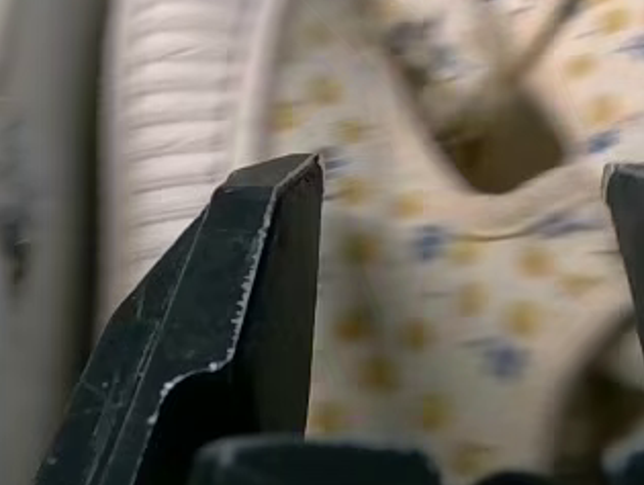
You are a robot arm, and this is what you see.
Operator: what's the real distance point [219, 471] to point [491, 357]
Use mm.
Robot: about 58 millimetres
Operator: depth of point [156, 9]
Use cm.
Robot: about 11.7 centimetres
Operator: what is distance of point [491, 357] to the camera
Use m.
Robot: about 0.106 metres
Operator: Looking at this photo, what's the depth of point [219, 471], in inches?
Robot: about 2.2 inches
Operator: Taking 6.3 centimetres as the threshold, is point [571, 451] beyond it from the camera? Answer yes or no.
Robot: yes
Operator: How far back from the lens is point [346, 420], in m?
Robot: about 0.104 metres
